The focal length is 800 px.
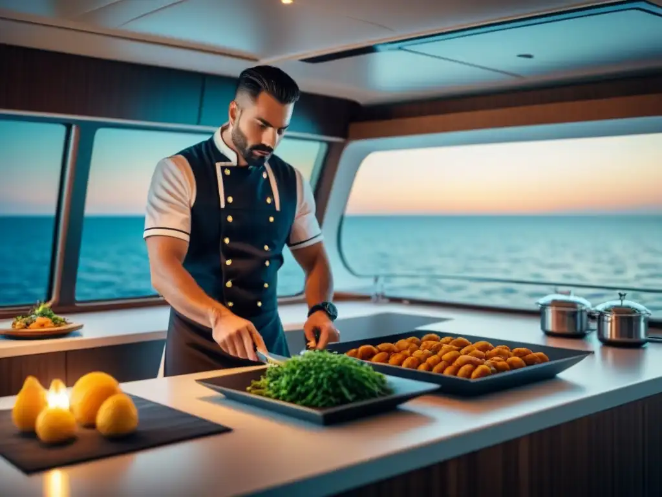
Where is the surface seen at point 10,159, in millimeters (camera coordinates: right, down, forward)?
(-8109, -2246, 20203)

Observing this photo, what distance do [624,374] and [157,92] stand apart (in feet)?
8.05

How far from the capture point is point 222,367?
2.65 metres

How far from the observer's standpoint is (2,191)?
20891 mm

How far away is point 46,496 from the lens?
1.26 metres

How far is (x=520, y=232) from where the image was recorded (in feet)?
108

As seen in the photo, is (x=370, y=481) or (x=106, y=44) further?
(x=106, y=44)

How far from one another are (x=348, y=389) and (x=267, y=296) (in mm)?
1087

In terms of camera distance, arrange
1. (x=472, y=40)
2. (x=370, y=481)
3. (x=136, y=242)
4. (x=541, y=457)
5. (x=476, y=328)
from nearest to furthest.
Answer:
1. (x=370, y=481)
2. (x=541, y=457)
3. (x=472, y=40)
4. (x=476, y=328)
5. (x=136, y=242)

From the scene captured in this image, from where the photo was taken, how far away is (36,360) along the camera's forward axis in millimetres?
3260

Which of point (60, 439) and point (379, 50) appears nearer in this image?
point (60, 439)

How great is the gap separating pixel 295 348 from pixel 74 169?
142 cm

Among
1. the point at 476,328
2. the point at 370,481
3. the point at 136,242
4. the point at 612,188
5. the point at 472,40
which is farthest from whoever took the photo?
the point at 136,242

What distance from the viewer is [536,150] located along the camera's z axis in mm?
27219

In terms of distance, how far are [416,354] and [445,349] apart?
0.29ft

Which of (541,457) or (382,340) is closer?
(541,457)

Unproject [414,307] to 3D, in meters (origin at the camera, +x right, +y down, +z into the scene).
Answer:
(0.48, 0.34, 4.64)

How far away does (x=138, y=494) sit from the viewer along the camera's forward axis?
1.27m

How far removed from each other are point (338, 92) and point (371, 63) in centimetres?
85

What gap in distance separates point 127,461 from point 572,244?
3121 cm

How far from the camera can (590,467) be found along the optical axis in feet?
6.76

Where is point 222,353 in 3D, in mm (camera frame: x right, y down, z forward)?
(-363, 350, 2666)

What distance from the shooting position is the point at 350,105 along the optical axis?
4.62 metres
